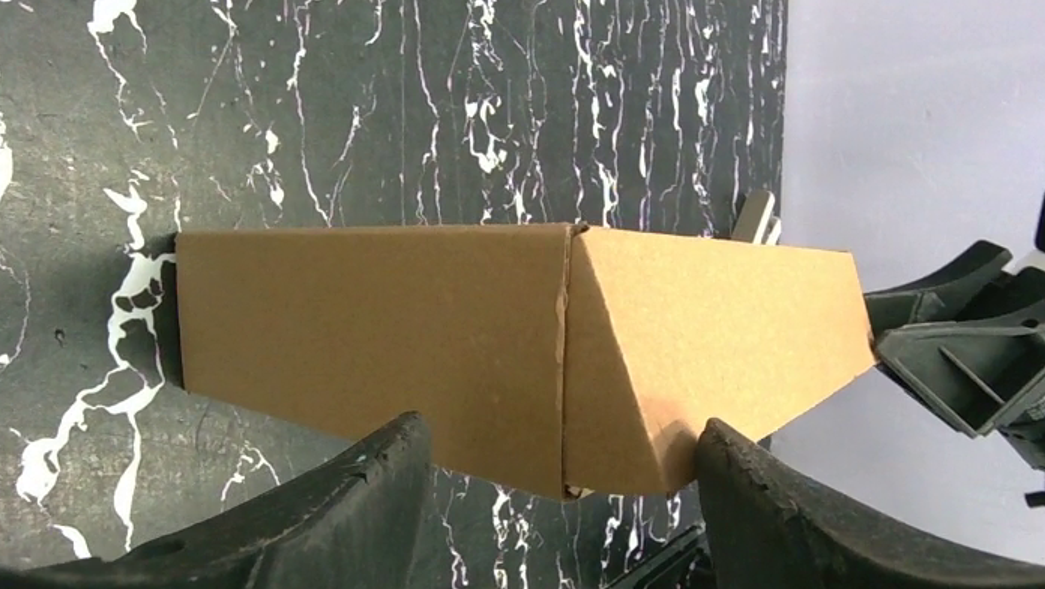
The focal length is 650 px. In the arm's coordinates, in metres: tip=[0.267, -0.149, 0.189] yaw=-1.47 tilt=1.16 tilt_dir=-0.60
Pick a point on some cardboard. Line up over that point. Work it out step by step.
Cardboard: at (569, 338)
Spot straight below the gripper: (262, 367)
Gap right in the image ≈ -0.009 m (measured in the arm's xy plane; from this camera angle, the point appears right of the landing spot)
Gap up in the image ≈ 0.019 m
Image right, in the arm's axes = (cos(yaw), sin(yaw)) = (cos(-1.47), sin(-1.47)) = (0.101, -0.995)
Image up, in the arm's axes = (-sin(yaw), cos(yaw)) = (0.995, 0.101)
Move = gap right * image right + gap up * image up = -0.009 * (0.101, -0.995) + 0.019 * (0.995, 0.101) = (0.018, 0.011) m
Goal = tip + move = (0.267, -0.149) + (0.018, 0.011) = (0.285, -0.138) m
Length of the move = sqrt(0.018^2 + 0.011^2) = 0.021 m
Lined up to begin with (within 0.02 m)? 0.021 >= 0.02, so no
